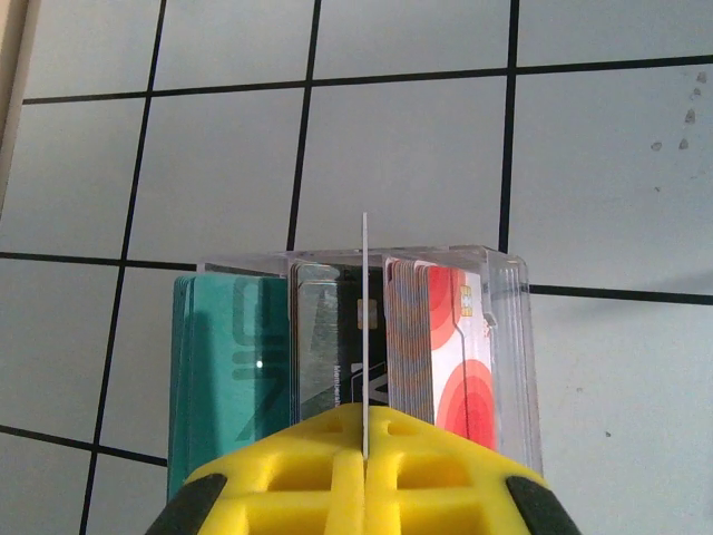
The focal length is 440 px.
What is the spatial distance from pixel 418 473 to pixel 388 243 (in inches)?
5.60

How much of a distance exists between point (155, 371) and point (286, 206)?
110 mm

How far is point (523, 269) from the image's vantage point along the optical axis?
0.187 metres

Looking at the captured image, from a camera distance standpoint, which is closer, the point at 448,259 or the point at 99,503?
the point at 448,259

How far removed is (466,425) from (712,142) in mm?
152

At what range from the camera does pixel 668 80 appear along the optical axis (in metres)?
0.183

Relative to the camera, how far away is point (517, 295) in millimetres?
183

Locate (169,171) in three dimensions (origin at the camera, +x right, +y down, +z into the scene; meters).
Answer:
(-0.103, -0.055, 0.244)

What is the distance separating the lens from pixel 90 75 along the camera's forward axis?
10.60 inches

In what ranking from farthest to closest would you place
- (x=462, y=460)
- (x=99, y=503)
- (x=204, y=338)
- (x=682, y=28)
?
(x=99, y=503) → (x=682, y=28) → (x=204, y=338) → (x=462, y=460)

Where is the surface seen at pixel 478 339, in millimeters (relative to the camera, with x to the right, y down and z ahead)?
(45, 25, 161)

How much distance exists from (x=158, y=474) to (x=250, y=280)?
0.439 ft

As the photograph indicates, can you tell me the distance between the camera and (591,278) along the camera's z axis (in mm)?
181

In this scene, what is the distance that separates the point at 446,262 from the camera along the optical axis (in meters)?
0.154

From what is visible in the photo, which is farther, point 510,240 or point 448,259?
point 510,240

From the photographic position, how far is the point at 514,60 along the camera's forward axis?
7.94 inches

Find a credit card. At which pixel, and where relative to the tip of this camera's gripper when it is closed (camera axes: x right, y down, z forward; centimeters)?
(347, 324), offset (-0.4, -1.5, 6.1)

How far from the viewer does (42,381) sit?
24.7 centimetres

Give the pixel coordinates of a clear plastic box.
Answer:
(513, 336)

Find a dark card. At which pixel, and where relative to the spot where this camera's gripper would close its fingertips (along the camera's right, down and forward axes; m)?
(325, 347), offset (-0.011, -0.008, 0.056)
